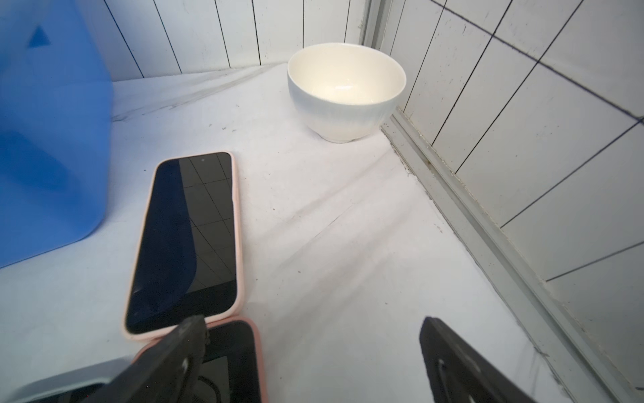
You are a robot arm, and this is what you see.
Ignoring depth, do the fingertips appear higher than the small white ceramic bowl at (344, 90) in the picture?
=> no
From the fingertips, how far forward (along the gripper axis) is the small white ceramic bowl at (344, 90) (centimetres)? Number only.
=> 27.8
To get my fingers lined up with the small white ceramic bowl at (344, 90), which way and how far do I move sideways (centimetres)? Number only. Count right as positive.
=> +3.8
